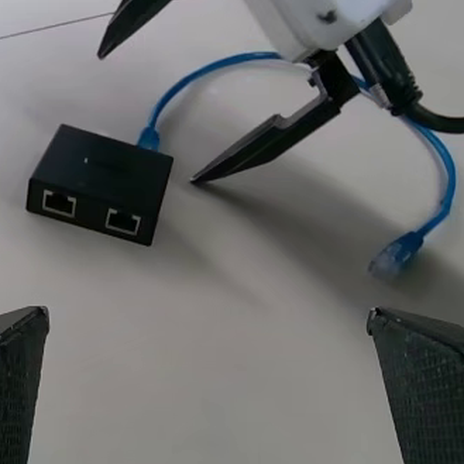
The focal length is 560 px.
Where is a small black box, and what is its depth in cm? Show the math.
Pixel: (95, 182)
Opposite edges: (38, 165), (161, 201)
Size in the image = √((161 − 38)² + (201 − 165)²) = 128 px
True size ≈ 5.3 cm
Depth = focal length × true size / size in the image = 560 × 5.3 / 128 = 23.2 cm
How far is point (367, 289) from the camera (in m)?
0.245
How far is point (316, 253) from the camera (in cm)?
25.2
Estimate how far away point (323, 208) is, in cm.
27.4
